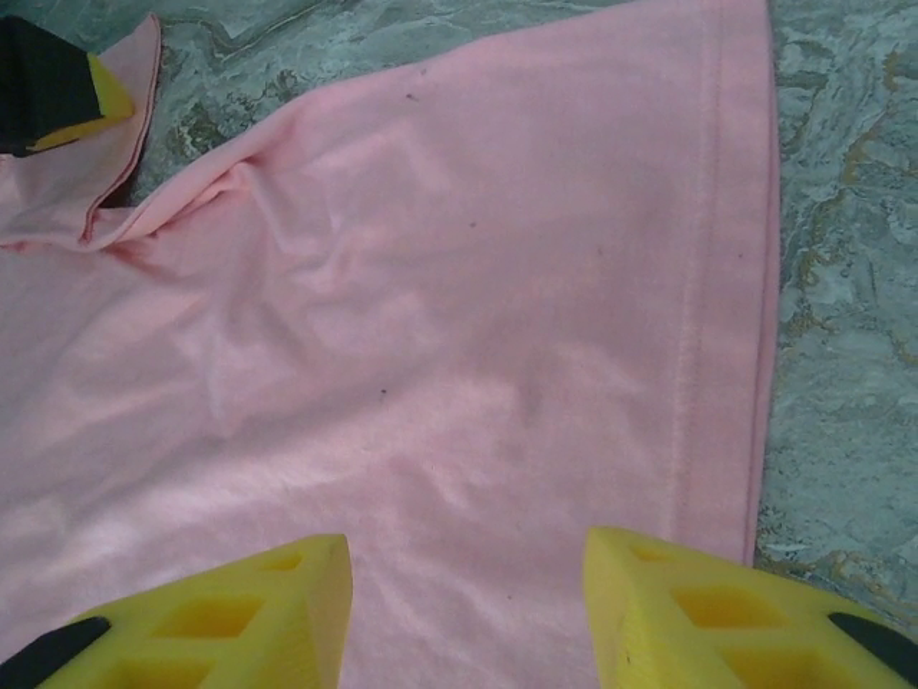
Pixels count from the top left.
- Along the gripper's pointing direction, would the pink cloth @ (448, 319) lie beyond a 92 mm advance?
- Yes
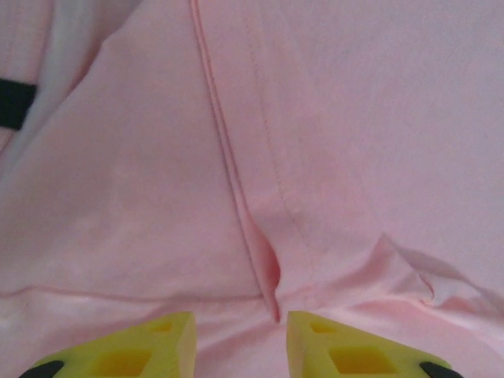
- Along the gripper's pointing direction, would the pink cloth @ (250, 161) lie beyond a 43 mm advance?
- Yes
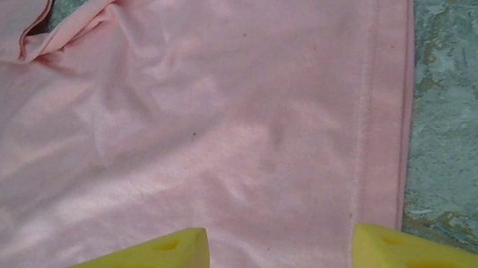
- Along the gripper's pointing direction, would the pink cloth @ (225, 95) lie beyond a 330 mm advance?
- No
